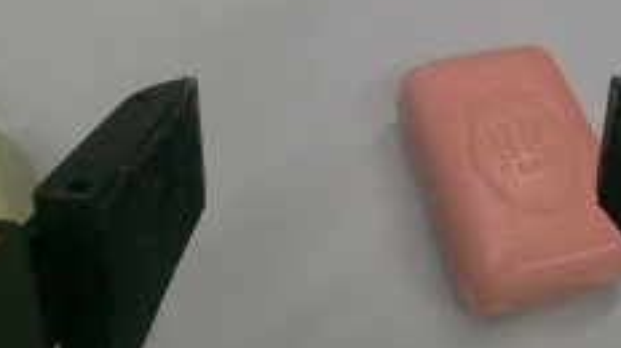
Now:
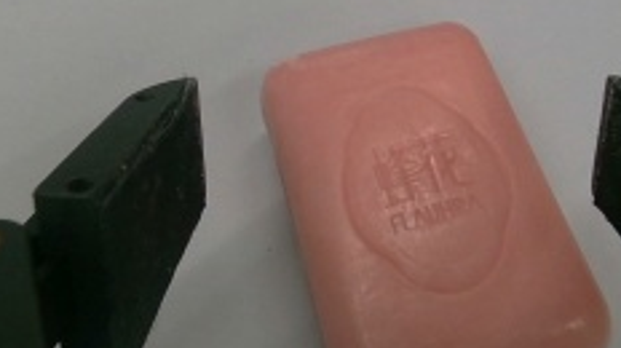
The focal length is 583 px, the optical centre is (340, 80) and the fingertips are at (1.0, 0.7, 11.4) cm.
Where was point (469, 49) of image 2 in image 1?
[547, 63]
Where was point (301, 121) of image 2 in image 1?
[434, 105]
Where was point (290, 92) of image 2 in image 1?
[424, 86]
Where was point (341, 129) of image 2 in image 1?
[463, 110]
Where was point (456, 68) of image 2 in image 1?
[539, 74]
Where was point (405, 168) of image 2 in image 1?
[509, 136]
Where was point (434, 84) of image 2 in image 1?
[525, 84]
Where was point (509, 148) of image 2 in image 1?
[578, 128]
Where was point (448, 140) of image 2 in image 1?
[536, 120]
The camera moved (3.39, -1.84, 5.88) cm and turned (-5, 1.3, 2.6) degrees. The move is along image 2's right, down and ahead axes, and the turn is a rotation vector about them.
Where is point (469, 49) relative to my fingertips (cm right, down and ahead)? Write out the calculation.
In image 1: (547, 63)
Lens distortion: small
Without the rotation = (547, 63) rotated by (5, -1.3, -2.6) degrees = (531, 3)
Parallax in x = 531 - 469 = 62 px
Pixels from centre = 531 - 340 = 191 px
Depth = (focal length · move right - pixels from centre · move ahead) / parallax = (583 · 3.39 - 191 · 5.88) / 62 = (1976.37 - 1123.08) / 62 = 853.29 / 62 = 13.8 cm
Right of the camera = (x - centre x) · depth / focal length = (469 - 340) · 13.8 / 583 = 3.1 cm
Down from the camera = (y - centre y) · depth / focal length = (49 - 80) · 13.8 / 583 = -0.7 cm
From the fingertips = (right, down, depth) - fingertips = (3.1, -0.7, 13.8) - (1.0, 0.7, 11.4) = (2.1, -1.4, 2.4) cm
Between the fingers? no
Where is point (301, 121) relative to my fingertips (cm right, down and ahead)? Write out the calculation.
In image 1: (434, 105)
Lens distortion: small
Without the rotation = (434, 105) rotated by (5, -1.3, -2.6) degrees = (420, 50)
Parallax in x = 420 - 301 = 119 px
Pixels from centre = 420 - 340 = 80 px
Depth = (focal length · move right - pixels from centre · move ahead) / parallax = (583 · 3.39 - 80 · 5.88) / 119 = (1976.37 - 470.4) / 119 = 1505.97 / 119 = 12.7 cm
Right of the camera = (x - centre x) · depth / focal length = (301 - 340) · 12.7 / 583 = -0.8 cm
Down from the camera = (y - centre y) · depth / focal length = (121 - 80) · 12.7 / 583 = 0.9 cm
From the fingertips = (right, down, depth) - fingertips = (-0.8, 0.9, 12.7) - (1.0, 0.7, 11.4) = (-1.8, 0.2, 1.3) cm
Between the fingers? maybe
